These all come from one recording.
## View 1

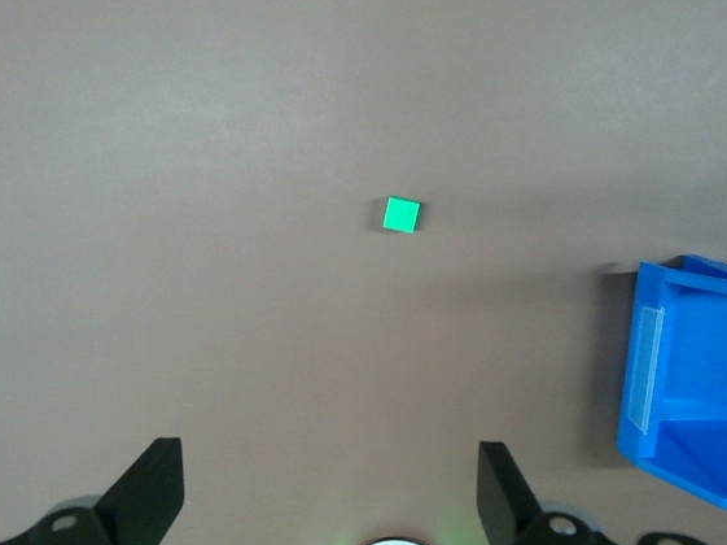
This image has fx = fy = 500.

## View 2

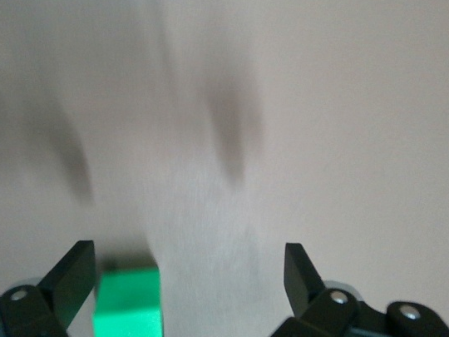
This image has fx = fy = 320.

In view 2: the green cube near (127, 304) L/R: left
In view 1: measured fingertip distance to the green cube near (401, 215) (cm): 43.8
